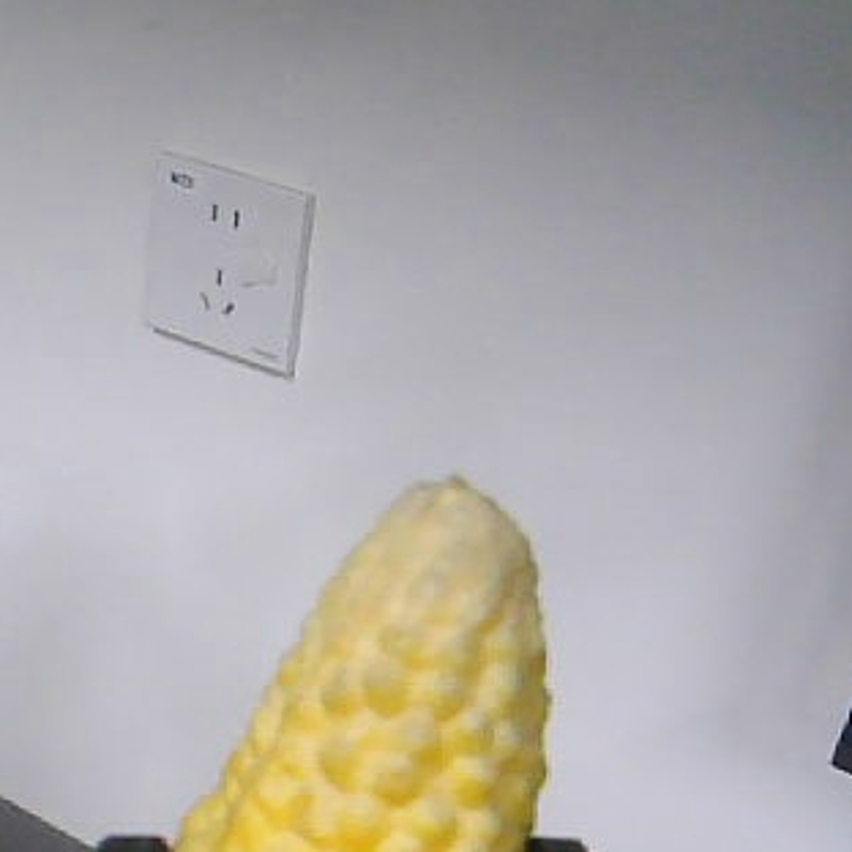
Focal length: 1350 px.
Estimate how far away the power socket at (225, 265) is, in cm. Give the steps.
Real span ≈ 8.7 cm
Edge pixels: (215, 350), (236, 174)
Apparent span = sqrt((236 - 215)^2 + (350 - 174)^2) = 177 px
Distance from the camera = focal length * real span / apparent span = 1350 * 8.7 / 177 = 66.4 cm
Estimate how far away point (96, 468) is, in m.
0.758
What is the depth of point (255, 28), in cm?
60.9
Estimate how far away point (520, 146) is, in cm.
56.6
